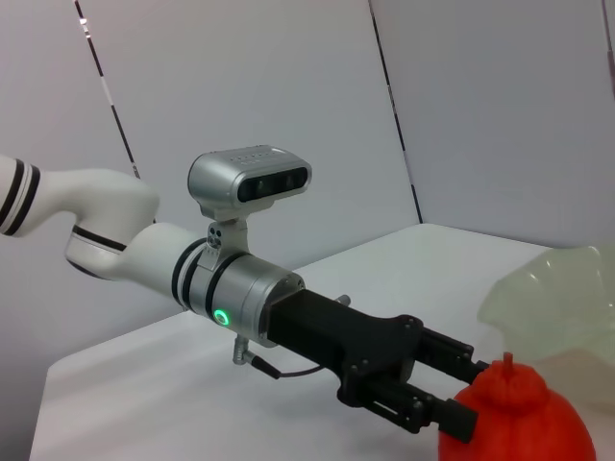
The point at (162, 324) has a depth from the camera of 32.4 inches.
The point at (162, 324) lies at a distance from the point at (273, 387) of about 12.8 inches.
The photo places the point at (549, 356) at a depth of 17.4 inches.
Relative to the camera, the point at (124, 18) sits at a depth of 30.9 inches.
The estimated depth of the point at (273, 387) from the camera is 21.6 inches.
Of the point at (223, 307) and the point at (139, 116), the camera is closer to the point at (223, 307).
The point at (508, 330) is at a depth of 17.2 inches.
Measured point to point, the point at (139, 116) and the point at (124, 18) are 5.1 inches apart.
